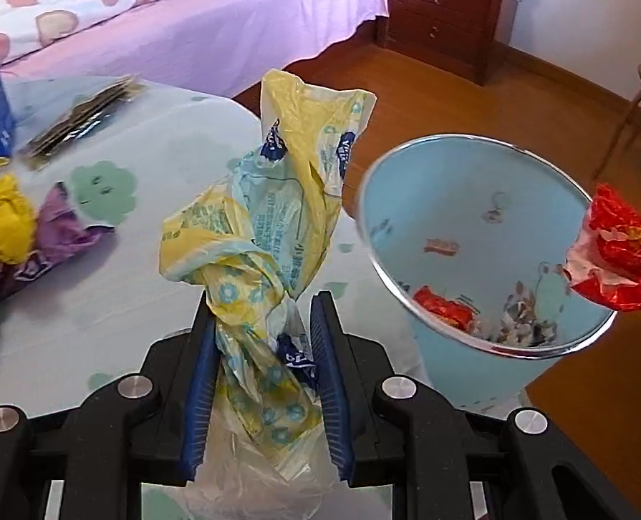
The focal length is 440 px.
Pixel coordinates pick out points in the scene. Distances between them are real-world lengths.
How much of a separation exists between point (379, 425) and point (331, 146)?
0.262 ft

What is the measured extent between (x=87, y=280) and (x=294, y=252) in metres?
0.178

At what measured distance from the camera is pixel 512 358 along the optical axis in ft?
0.779

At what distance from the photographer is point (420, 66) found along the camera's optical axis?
1.776 meters

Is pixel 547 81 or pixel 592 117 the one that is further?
pixel 547 81

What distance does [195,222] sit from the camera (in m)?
0.103

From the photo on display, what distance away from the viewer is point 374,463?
0.226 feet

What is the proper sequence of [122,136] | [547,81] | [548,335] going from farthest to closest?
[547,81] > [548,335] > [122,136]

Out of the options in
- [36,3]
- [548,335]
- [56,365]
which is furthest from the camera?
[36,3]

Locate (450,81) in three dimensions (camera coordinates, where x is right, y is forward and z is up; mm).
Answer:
(571, 1710, 731)

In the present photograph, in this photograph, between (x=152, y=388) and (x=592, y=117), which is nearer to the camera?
(x=152, y=388)

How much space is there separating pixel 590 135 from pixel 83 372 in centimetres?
192.0

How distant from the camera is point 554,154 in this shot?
1.428 meters

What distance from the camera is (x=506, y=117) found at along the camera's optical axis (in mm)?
1564

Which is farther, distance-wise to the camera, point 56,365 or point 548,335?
point 548,335

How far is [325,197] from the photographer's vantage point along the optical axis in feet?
0.383

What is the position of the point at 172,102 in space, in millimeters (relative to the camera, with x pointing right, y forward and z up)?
(-123, 341, 131)

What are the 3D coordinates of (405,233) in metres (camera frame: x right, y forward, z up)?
(0.084, 0.434, 0.025)

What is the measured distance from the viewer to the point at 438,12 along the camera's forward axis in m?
1.606

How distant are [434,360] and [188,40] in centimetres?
103.5

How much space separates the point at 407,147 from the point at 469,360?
18.1cm

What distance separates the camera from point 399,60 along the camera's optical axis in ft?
5.893

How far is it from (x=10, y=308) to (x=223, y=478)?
0.607 feet
